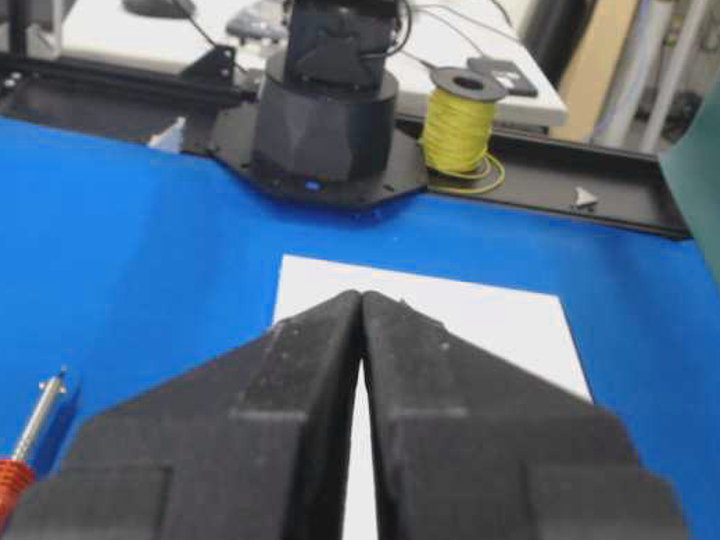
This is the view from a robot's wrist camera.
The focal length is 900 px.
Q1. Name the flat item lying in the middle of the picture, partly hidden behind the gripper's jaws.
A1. A white sheet or board.

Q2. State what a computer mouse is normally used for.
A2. It is used to move a pointer and click on things on a computer screen.

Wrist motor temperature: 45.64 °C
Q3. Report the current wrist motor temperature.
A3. The wrist motor temperature is 45.64 °C.

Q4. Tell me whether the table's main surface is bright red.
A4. No, it's blue.

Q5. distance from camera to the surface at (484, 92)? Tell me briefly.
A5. The camera is separated from the surface at (484, 92) by 32.2 inches.

